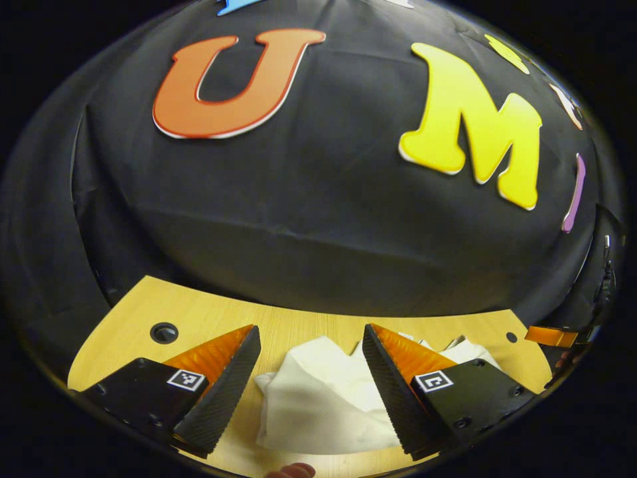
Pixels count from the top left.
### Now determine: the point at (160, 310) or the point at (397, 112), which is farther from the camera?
the point at (160, 310)

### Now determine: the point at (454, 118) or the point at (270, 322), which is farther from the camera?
the point at (270, 322)

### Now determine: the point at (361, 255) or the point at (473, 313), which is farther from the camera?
the point at (473, 313)

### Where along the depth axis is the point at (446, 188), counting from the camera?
~27.8 cm

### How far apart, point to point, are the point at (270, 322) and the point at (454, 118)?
~50.1 cm

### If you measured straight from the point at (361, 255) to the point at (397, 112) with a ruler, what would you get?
~26.1 cm

